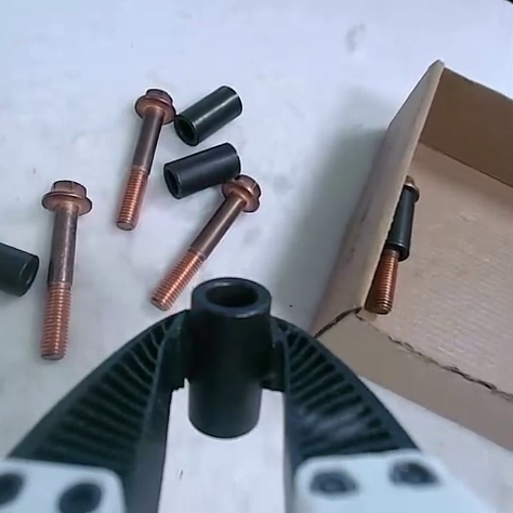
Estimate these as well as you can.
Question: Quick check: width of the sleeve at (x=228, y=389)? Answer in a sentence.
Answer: I'd put it at 2.1 centimeters.

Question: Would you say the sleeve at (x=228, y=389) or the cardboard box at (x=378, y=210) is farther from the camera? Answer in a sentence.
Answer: I think the cardboard box.

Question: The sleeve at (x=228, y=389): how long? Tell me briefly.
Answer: Roughly 4.2 centimeters at its longest.

